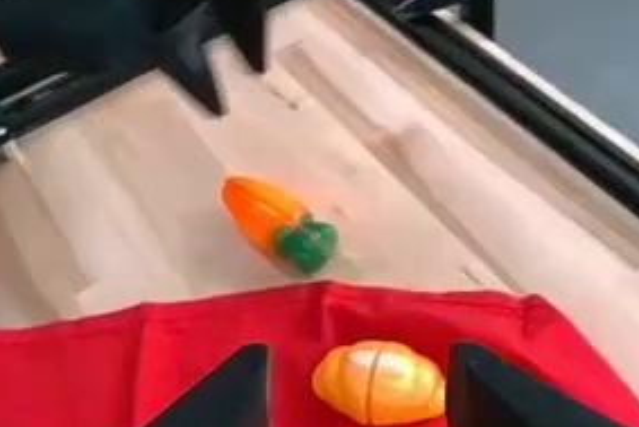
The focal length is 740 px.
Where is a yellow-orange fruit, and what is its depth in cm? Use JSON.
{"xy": [378, 380], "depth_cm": 37.8}
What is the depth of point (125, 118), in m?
0.571
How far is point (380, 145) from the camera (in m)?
0.517
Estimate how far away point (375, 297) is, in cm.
43.2
